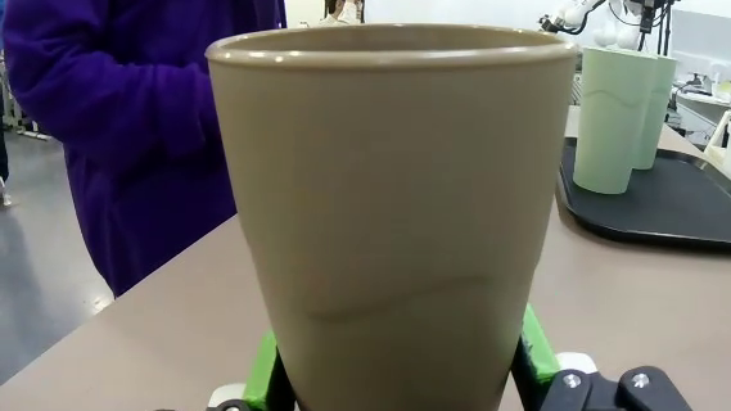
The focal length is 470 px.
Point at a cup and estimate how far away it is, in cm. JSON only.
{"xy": [392, 216], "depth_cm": 6.8}
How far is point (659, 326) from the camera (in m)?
0.251
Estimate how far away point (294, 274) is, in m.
0.077
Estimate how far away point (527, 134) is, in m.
0.070
